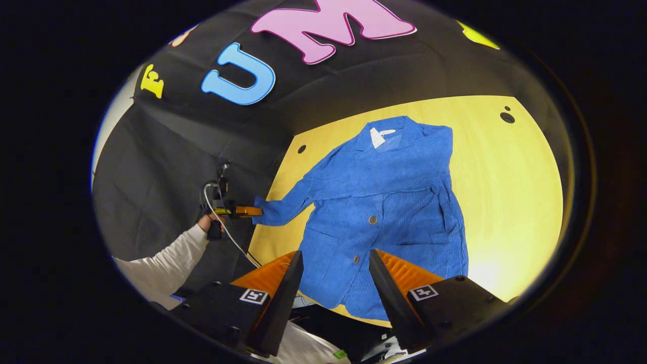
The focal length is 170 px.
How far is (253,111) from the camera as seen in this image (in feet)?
2.100

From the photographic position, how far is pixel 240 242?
1006 mm

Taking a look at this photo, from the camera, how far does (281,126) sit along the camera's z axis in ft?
2.553

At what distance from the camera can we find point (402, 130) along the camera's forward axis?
43.2 centimetres

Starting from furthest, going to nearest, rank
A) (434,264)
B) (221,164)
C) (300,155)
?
1. (221,164)
2. (300,155)
3. (434,264)

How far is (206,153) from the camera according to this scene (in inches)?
36.51

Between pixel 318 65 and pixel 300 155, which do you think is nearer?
pixel 318 65

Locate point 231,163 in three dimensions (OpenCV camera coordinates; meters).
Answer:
(-0.691, -0.194, 1.046)

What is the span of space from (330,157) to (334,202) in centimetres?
21.3

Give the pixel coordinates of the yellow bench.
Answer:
[505,177]

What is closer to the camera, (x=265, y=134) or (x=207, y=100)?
(x=207, y=100)

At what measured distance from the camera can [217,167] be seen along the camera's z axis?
3.283 ft

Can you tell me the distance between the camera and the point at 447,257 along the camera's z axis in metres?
0.207

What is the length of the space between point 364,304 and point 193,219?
1.185 metres

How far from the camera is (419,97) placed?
16.58 inches

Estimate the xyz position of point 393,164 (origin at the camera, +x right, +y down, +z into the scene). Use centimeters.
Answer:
(18.6, -6.8, 40.4)

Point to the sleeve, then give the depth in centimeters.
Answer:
[288,205], 65.4 centimeters

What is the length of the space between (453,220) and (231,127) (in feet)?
3.412

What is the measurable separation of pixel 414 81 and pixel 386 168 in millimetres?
357
